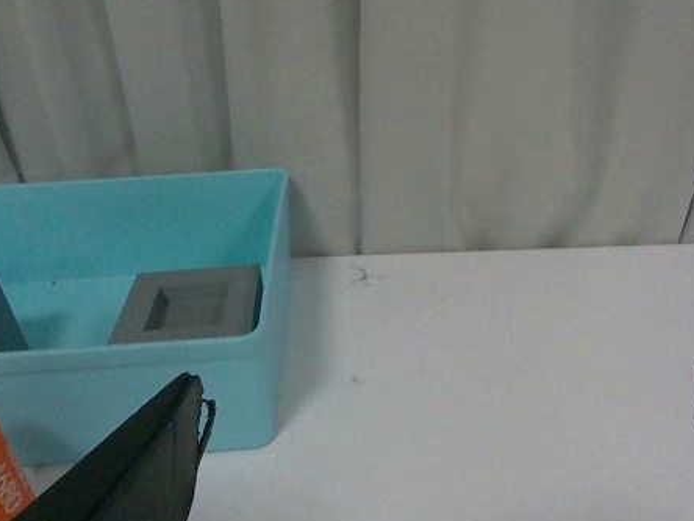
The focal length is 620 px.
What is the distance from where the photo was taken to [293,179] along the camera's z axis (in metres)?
0.569

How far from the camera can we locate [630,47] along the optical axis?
0.486 m

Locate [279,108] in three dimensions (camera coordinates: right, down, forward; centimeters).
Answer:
(-5.7, -12.9, 52.8)

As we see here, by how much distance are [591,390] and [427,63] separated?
28.2 cm

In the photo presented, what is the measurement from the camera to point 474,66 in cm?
50.4

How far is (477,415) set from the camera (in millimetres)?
438

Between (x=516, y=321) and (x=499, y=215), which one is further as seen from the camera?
(x=499, y=215)

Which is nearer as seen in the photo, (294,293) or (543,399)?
(543,399)

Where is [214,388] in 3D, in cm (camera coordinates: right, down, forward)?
(-7.9, 7.7, 38.3)

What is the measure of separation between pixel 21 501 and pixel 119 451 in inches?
13.31

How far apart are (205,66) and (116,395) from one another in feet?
0.902

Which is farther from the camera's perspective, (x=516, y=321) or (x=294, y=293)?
(x=294, y=293)

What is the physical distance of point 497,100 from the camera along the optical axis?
0.524 m

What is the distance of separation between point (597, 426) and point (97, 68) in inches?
18.80

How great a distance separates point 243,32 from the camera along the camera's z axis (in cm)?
48.6

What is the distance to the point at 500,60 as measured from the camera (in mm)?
502

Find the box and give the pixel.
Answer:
(82,380)

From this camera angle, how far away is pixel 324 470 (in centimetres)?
40.7
